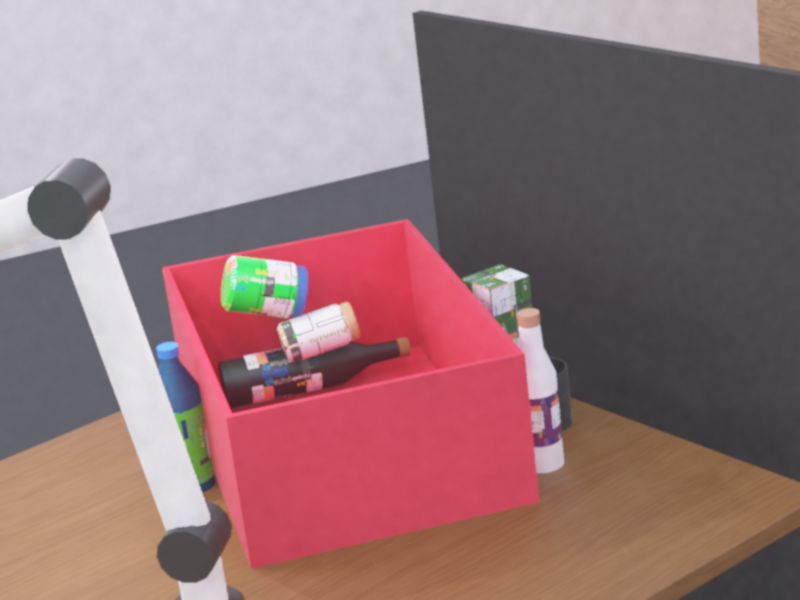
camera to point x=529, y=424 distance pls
That's 2.44 meters.

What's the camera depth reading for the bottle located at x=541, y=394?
I'd estimate 2.52 meters.

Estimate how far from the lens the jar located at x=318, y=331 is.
I'd say 2.81 meters.

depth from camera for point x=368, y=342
That's 3.00 meters.

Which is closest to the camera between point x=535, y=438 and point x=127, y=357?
Point x=127, y=357, by the look of it.

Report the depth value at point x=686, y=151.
Roughly 2.74 meters from the viewpoint.

